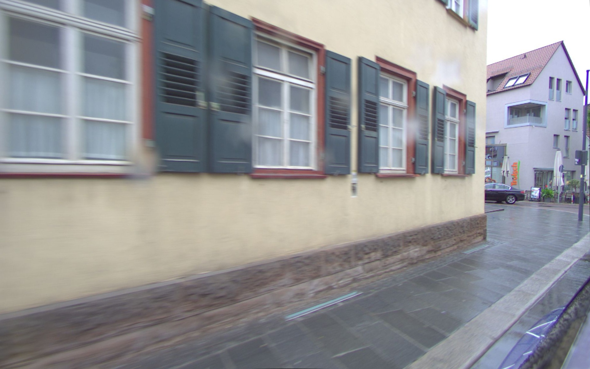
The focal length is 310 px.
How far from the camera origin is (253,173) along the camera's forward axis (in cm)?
313

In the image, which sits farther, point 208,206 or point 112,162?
point 208,206

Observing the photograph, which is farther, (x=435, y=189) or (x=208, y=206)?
(x=435, y=189)

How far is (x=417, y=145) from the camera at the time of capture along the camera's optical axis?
5.08 m

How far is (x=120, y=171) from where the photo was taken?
7.93ft

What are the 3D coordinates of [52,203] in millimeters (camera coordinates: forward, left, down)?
(2110, 1651, 149)

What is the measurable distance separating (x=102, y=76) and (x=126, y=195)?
2.98 ft

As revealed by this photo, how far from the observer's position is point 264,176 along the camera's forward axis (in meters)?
3.24

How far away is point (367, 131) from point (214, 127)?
227 cm

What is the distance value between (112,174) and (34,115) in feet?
2.07

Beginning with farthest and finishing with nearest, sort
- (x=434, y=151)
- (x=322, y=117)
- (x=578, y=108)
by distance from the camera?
1. (x=578, y=108)
2. (x=434, y=151)
3. (x=322, y=117)

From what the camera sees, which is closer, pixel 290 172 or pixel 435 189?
pixel 290 172

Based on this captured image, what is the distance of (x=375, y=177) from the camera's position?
4.44m

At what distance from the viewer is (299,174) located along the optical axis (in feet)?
11.5

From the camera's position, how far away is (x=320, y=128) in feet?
12.4

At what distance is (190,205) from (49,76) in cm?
138

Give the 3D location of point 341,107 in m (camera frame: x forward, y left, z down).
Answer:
(3.92, -0.65, -0.91)

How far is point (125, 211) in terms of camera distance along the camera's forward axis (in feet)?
7.85

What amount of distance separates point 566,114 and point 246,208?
42920 millimetres

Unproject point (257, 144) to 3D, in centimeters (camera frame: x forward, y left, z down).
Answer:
(335, 36, -39)

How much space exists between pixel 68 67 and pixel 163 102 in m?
0.67

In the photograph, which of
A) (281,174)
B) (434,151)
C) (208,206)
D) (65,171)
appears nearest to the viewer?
(65,171)

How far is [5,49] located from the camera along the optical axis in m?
2.15
